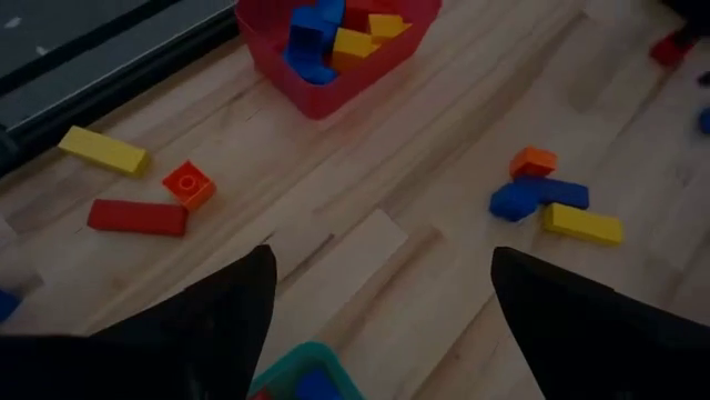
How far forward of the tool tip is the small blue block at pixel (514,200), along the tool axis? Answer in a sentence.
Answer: Depth-wise, along the approach, the small blue block at pixel (514,200) lies in front of the fingers by 22.3 centimeters.
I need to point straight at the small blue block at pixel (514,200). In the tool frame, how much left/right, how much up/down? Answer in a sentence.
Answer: To line the gripper up with the small blue block at pixel (514,200) in its own frame, it should move 13.7 centimeters to the right and 5.8 centimeters down.
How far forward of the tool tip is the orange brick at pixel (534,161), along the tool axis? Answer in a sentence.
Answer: Depth-wise, along the approach, the orange brick at pixel (534,161) lies in front of the fingers by 25.4 centimeters.
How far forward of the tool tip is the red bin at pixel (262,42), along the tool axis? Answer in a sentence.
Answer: Depth-wise, along the approach, the red bin at pixel (262,42) lies in front of the fingers by 26.1 centimeters.
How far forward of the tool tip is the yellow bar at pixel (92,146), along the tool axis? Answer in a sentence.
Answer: Depth-wise, along the approach, the yellow bar at pixel (92,146) lies in front of the fingers by 22.4 centimeters.
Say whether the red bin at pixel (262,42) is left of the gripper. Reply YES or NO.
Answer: YES
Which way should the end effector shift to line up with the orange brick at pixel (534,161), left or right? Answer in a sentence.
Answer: To grasp the orange brick at pixel (534,161), the jaws have to slide right.
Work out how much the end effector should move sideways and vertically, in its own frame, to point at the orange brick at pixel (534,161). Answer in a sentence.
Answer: To center the orange brick at pixel (534,161) on the tool axis, the gripper moves 16.5 centimeters to the right and 2.8 centimeters down.
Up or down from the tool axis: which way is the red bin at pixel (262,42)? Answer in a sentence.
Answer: In the end effector's frame, the vertical direction toward the red bin at pixel (262,42) is up.
